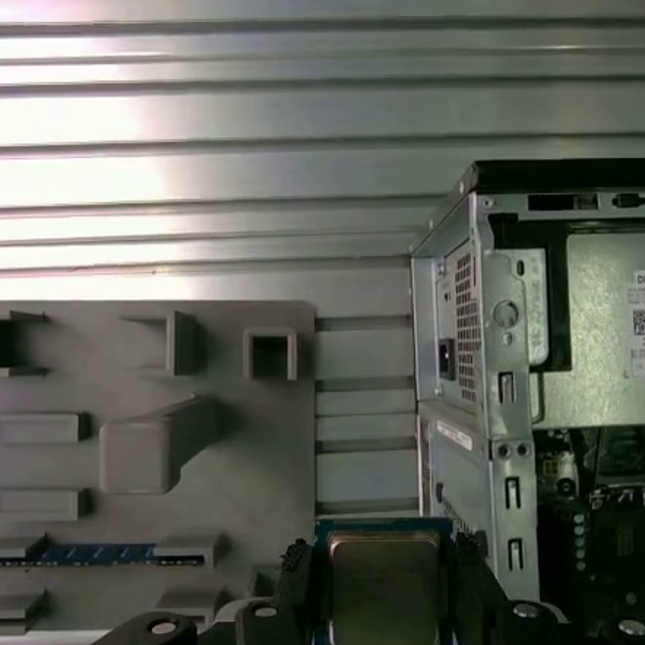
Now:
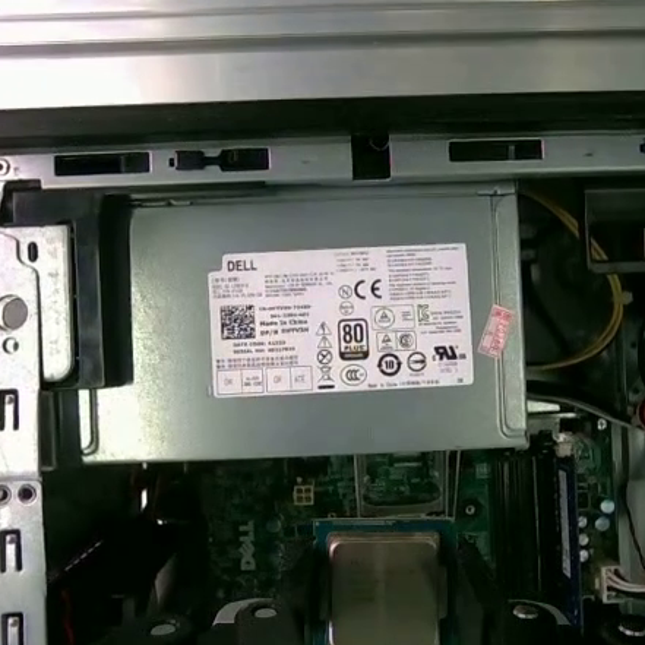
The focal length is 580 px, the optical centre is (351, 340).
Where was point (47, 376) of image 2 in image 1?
[531, 361]
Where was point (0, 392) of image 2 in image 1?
[500, 374]
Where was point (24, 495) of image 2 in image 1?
[521, 450]
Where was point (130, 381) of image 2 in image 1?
[568, 366]
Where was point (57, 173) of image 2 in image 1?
[530, 208]
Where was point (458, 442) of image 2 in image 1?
out of view
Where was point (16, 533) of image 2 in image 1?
[516, 479]
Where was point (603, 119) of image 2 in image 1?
out of view
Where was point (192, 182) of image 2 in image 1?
[629, 216]
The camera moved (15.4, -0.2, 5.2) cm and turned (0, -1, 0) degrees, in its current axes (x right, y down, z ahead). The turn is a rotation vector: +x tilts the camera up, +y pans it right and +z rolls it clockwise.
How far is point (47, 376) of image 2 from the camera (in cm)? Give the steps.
Match in image 1: (531, 361)
Lens distortion: small
Corrected for the turn = (531, 361) rotated by (0, 1, 0) degrees = (542, 361)
Disparity in x = 542 - 47 = 495 px
Pixels from centre = 542 - 351 = 191 px
Depth = (focal length · move right - pixels from centre · move ahead) / disparity = (580 · 15.4 - 191 · 5.2) / 495 = (8932 - 993.2) / 495 = 7938.8 / 495 = 16.0 cm
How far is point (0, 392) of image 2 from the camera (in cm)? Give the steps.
Match in image 1: (500, 374)
Lens distortion: small
Corrected for the turn = (500, 374) rotated by (0, 1, 0) degrees = (511, 374)
Disparity in x = 511 - 0 = 511 px
Pixels from centre = 511 - 351 = 160 px
Depth = (focal length · move right - pixels from centre · move ahead) / disparity = (580 · 15.4 - 160 · 5.2) / 511 = (8932 - 832) / 511 = 8100 / 511 = 15.9 cm
